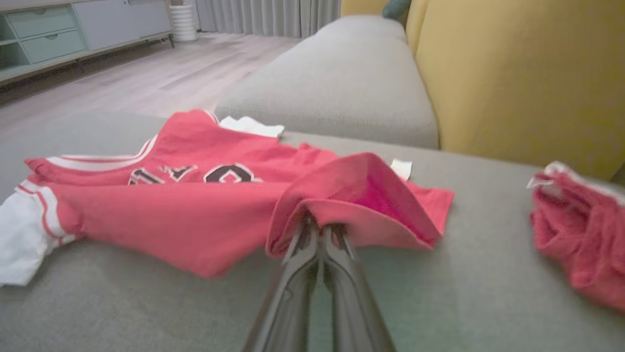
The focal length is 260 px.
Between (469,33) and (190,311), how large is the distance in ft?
2.292

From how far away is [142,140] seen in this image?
0.399 meters

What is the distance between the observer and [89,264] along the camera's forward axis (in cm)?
21.4

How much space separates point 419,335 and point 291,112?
52.1 cm

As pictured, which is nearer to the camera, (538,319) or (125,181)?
(538,319)

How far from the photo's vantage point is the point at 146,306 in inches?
7.30

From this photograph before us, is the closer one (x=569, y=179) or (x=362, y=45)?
(x=569, y=179)

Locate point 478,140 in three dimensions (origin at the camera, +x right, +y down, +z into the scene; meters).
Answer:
(0.322, -0.069, 0.489)

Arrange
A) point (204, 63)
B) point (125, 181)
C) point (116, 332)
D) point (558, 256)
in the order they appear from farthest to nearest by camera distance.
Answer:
point (204, 63) > point (125, 181) > point (558, 256) > point (116, 332)

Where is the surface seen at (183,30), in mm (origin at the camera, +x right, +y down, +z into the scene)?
(-1475, -1655, 3022)

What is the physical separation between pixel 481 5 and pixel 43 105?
224.1cm

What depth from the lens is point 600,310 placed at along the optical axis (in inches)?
7.04

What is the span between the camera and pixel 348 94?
63.7cm

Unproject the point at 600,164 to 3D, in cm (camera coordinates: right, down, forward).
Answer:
(53.3, -2.3, 43.7)

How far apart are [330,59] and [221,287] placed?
0.841 metres

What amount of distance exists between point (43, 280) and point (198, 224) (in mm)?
176

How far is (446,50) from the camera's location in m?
0.723

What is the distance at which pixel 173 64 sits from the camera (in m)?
2.281

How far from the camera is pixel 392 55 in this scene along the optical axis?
1030mm

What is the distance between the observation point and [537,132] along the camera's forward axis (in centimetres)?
43.5

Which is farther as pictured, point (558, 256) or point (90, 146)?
point (90, 146)

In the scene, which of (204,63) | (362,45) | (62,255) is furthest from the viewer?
(204,63)

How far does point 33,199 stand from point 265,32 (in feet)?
12.962
